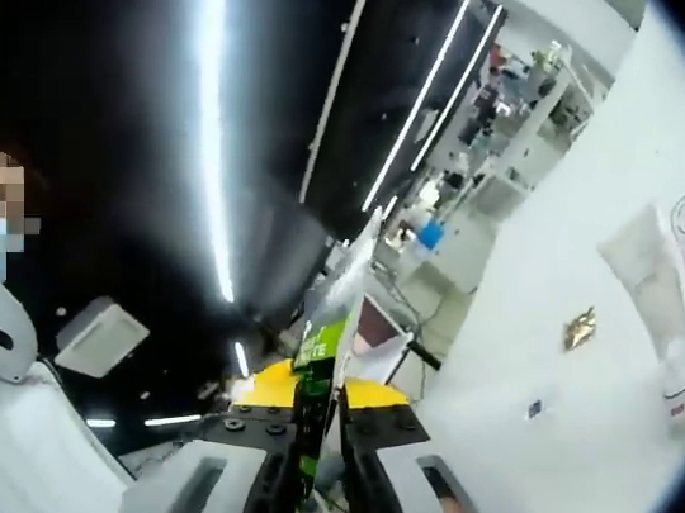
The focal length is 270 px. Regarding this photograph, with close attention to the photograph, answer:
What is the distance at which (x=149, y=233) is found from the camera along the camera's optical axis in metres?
1.995

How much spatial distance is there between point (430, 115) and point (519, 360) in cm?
517.1

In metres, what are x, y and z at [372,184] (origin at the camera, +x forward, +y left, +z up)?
(4.891, -0.567, 1.349)

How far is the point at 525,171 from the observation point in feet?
5.976

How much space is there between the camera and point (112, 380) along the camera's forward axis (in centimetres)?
238.1

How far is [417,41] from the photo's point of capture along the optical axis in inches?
115.81

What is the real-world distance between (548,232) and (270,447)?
0.804 meters

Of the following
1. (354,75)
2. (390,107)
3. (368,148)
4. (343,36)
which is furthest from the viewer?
(368,148)

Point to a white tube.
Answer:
(645,288)

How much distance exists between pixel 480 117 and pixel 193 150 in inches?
177.15

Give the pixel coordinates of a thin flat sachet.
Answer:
[327,323]

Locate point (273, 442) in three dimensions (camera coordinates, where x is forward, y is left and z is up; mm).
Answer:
(63, 19, -54)

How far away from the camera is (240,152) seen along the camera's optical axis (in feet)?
7.692

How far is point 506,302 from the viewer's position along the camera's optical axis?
1.921 ft

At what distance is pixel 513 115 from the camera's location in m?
3.111

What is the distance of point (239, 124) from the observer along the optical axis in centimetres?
211.0

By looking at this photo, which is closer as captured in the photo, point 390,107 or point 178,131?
point 178,131

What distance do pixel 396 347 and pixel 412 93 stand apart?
14.585 feet

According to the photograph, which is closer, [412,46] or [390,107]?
[412,46]
